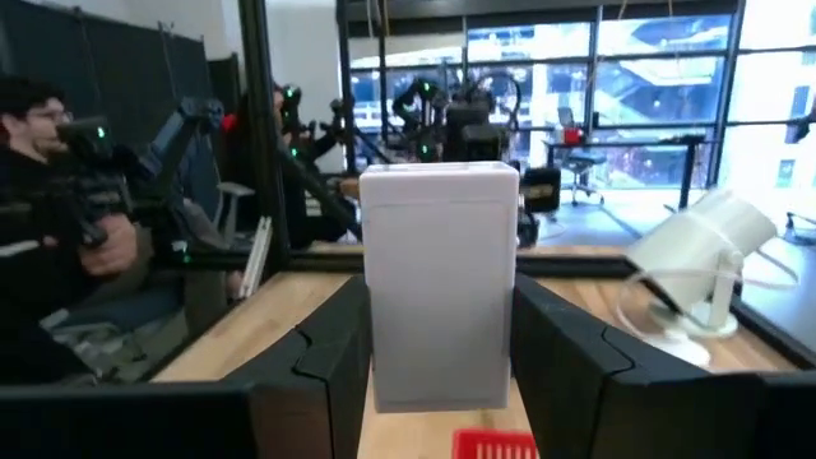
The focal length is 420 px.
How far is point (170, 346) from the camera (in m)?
1.609
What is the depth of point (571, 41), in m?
3.847
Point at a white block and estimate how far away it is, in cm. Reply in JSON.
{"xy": [440, 208], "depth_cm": 9.0}
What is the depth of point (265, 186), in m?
0.758
